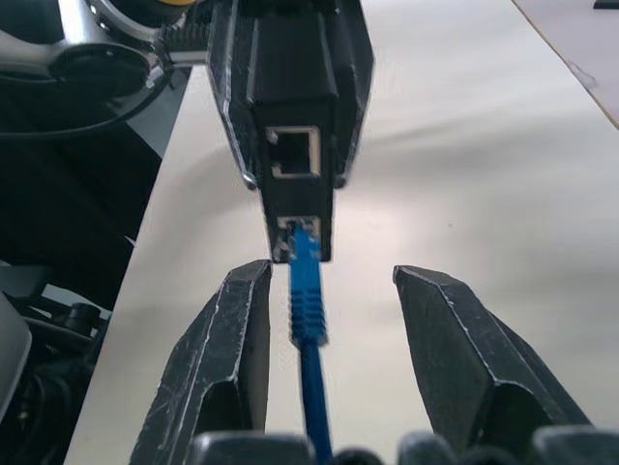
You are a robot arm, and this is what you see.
Prompt: As seen in the photo, which lies farther from the camera: the point at (176, 176) or the point at (452, 282)?
Response: The point at (176, 176)

Prompt: In terms of depth, which comes first from the camera: the point at (273, 63) or the point at (175, 194)?
Response: The point at (273, 63)

Prompt: Quick check: how far is the point at (510, 358) from the small black box seen at (294, 108)?
Response: 6.2 centimetres

Prompt: What's the distance from my viewpoint to the small black box seen at (294, 108)?
Response: 8.0 centimetres

